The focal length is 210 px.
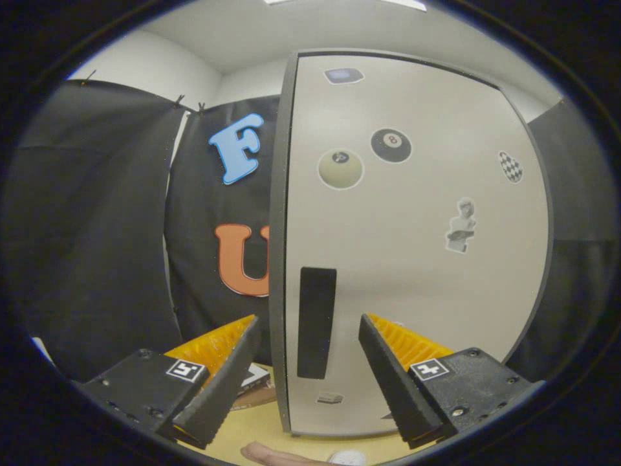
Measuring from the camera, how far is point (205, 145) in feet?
2.81

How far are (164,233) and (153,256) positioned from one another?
5.60 inches

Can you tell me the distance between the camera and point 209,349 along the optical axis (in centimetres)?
8.8

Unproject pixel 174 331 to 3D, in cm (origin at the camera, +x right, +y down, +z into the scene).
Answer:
(-67.2, 55.2, 78.6)

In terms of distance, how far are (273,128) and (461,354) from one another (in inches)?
37.42

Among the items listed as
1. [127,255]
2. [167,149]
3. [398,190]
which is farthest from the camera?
[167,149]

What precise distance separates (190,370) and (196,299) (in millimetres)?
900

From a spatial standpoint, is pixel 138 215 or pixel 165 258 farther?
pixel 165 258

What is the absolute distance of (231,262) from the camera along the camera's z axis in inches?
30.25

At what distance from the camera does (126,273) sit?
0.62 metres

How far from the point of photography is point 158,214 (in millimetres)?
786

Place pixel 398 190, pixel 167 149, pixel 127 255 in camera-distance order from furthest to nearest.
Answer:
1. pixel 167 149
2. pixel 127 255
3. pixel 398 190

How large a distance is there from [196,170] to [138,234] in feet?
1.40

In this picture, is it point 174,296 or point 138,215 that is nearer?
point 138,215

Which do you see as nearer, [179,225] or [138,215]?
[138,215]

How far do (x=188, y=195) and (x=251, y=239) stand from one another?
407 mm

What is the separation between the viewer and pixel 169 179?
86.2cm

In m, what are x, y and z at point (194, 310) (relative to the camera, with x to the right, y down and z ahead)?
(-0.525, 0.400, 0.795)

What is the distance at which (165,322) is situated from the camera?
74.9 centimetres

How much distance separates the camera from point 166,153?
0.80 metres

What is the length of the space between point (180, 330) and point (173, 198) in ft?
2.49

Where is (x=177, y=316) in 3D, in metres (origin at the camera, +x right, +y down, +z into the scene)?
(-0.661, 0.472, 0.825)

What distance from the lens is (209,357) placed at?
0.08 metres
